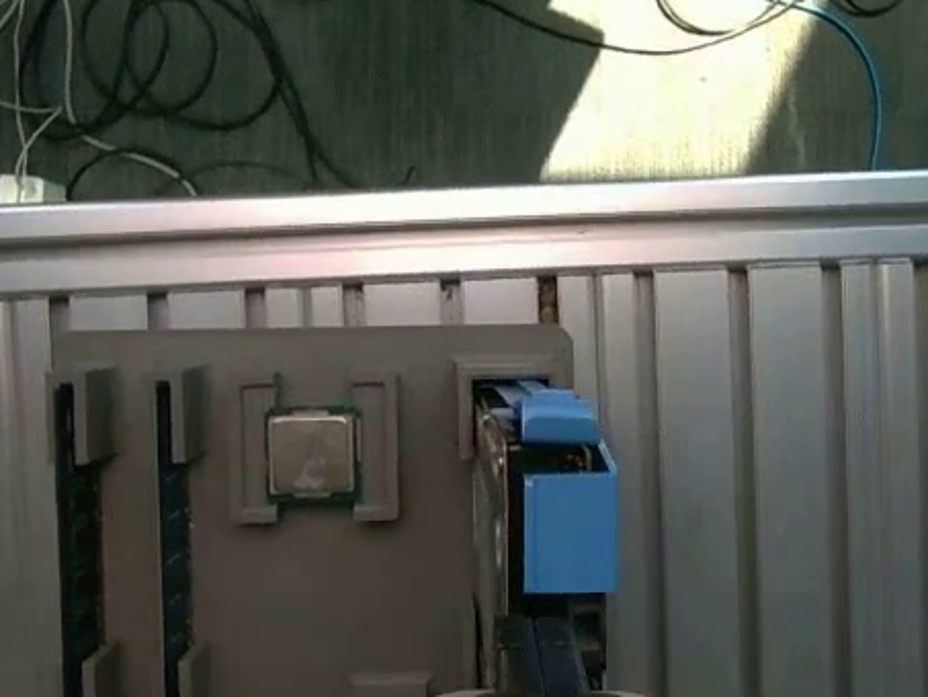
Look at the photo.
Input: Based on the image, is the square processor more than 1.7 centimetres across? Answer yes or no.
Output: Yes.
Input: To head to the grey fixture, should the square processor move down or up in the image?
Output: down
